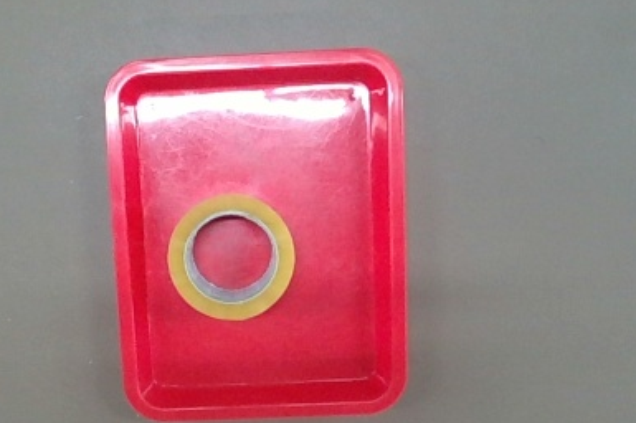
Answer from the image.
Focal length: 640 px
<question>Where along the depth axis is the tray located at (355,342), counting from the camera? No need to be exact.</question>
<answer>24 inches.</answer>
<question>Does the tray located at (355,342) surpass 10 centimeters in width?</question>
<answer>Yes.</answer>
